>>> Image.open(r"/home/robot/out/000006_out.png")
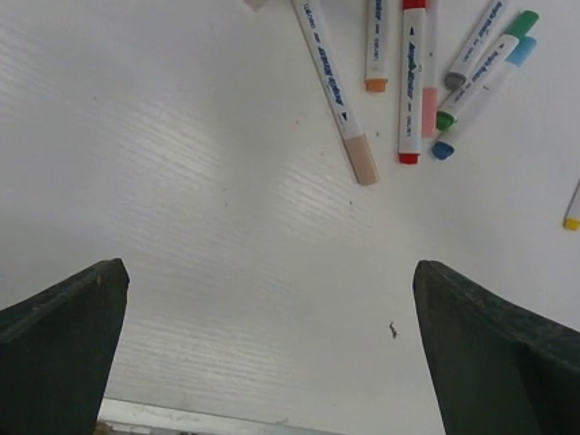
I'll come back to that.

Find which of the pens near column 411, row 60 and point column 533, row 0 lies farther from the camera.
Point column 533, row 0.
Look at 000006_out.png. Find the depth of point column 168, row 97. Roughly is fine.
~24 cm.
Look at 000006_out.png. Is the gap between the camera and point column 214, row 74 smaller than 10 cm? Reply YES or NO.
NO.
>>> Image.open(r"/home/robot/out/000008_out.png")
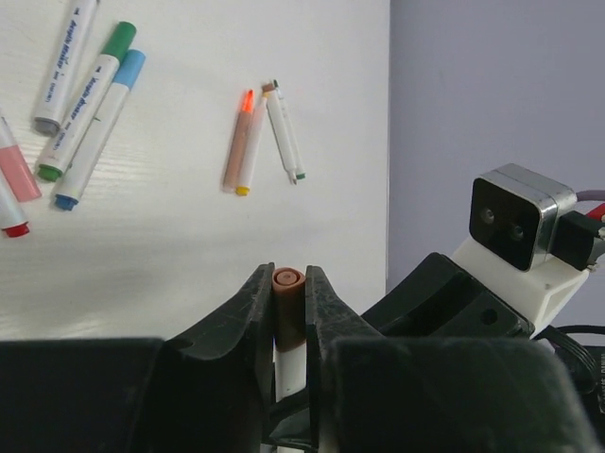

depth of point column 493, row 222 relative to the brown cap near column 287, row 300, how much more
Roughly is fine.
~6 cm.
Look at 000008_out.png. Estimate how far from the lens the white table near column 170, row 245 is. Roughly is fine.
~30 cm.
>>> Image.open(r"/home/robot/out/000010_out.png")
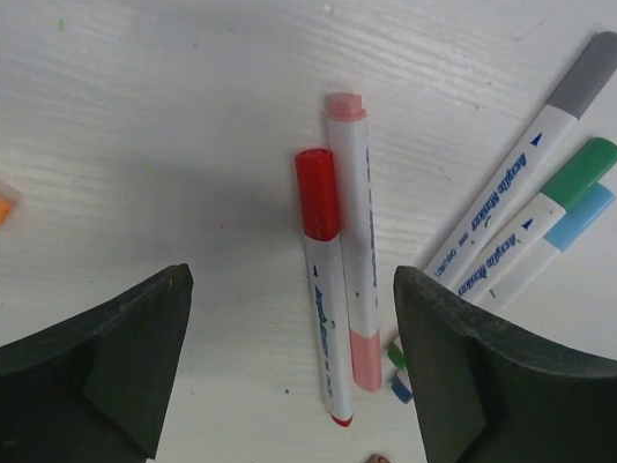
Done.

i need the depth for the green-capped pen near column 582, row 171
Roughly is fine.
~17 cm.
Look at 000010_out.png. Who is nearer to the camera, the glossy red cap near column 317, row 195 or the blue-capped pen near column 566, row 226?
The glossy red cap.
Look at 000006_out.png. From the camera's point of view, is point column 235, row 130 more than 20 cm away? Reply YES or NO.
YES.
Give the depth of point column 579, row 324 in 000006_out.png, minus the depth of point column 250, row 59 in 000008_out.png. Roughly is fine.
10 cm.
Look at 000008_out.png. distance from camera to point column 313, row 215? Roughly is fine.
~47 cm.
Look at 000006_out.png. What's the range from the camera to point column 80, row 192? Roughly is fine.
~23 cm.
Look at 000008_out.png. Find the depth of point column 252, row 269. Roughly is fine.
~38 cm.
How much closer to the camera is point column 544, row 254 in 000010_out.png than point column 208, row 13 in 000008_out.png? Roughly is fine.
14 cm.
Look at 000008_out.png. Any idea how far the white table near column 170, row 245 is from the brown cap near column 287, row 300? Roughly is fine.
~20 cm.
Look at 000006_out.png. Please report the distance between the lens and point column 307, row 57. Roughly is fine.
~28 cm.
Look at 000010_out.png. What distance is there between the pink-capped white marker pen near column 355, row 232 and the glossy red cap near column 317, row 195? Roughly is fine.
~2 cm.
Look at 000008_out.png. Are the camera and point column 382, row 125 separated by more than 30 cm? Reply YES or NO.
YES.
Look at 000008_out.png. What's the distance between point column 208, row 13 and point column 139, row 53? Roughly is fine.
~9 cm.
